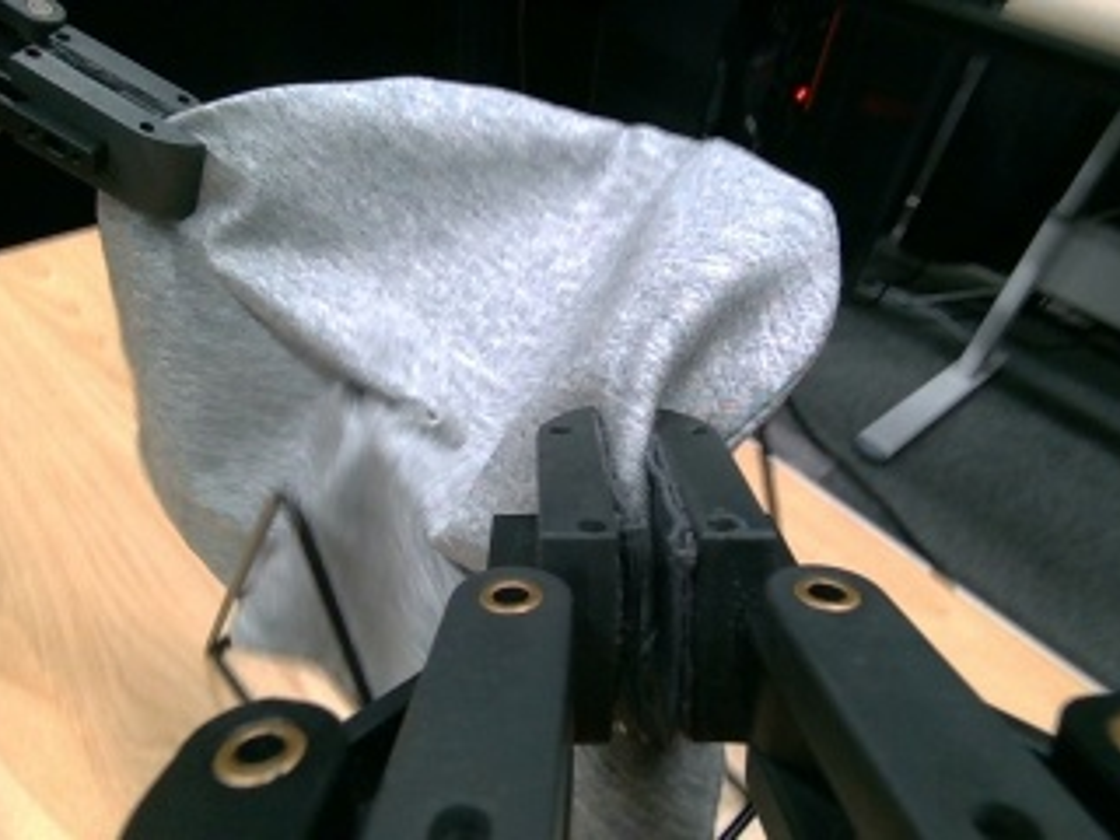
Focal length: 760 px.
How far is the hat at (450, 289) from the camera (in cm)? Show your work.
Physical size ~ 16.2 cm
Edge pixels: (156, 489), (675, 138)
Size in the image = sqrt((675 - 156)**2 + (489 - 138)**2) = 627 px
Distance from the camera = focal length * physical size / size in the image = 760 * 16.2 / 627 = 19.6 cm
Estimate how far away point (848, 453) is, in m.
1.392
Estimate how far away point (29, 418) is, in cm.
38.8
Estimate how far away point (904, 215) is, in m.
1.838
